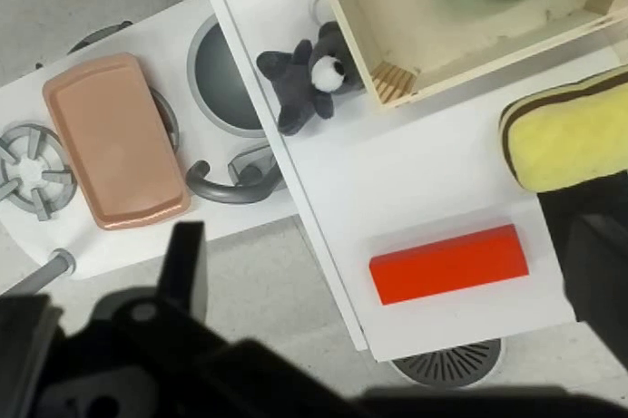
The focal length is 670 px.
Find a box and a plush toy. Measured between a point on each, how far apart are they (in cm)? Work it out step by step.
Box: pixel (435, 32), depth ≈ 38.3 cm
Plush toy: pixel (313, 72), depth ≈ 37.6 cm
Offset across the image ≈ 7.5 cm
Depth offset = 38.3 − 37.6 = 0.7 cm
Straight-line distance = √(offset across the image² + depth offset²) = √(7.5² + 0.7²) = 7.5 cm
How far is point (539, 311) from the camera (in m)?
0.420
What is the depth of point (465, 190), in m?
0.408
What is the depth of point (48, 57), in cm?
142.5
